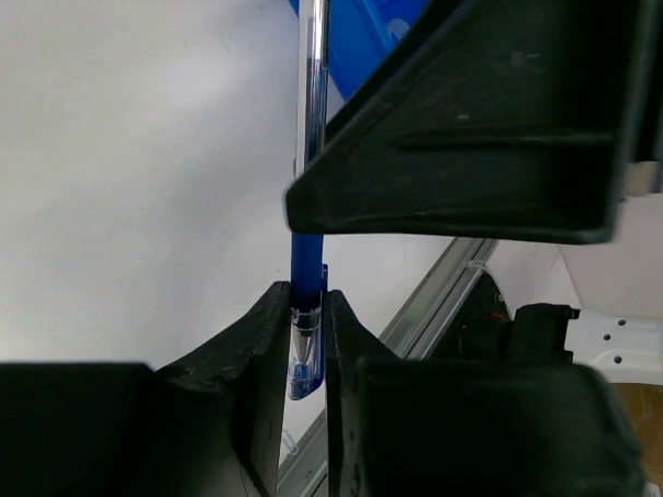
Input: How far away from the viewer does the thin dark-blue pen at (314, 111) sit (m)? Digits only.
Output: 0.129
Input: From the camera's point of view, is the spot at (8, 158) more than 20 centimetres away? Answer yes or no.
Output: yes
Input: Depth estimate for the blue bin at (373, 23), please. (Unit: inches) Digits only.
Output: 15.0
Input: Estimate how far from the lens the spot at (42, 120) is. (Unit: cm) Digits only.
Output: 28.9
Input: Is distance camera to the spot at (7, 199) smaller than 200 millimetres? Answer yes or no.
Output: no
